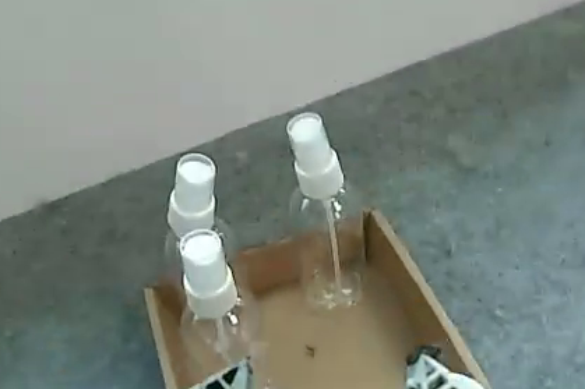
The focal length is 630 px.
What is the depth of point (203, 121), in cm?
51.0
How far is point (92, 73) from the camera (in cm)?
44.9
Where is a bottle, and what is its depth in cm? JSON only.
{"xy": [327, 207], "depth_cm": 33.0}
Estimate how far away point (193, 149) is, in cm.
52.1
